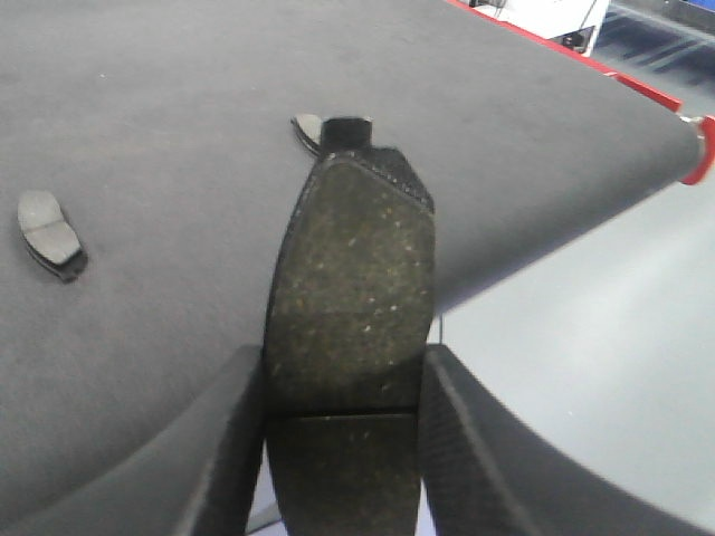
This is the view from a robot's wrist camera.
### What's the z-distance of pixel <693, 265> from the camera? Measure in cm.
about 179.9 centimetres

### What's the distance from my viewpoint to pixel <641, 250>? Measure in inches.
about 72.5 inches

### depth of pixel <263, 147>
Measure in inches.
about 22.9 inches

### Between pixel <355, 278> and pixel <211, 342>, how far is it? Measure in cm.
about 29.9 centimetres

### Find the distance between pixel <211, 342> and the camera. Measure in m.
about 0.394 metres

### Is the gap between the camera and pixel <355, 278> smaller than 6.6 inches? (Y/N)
Y

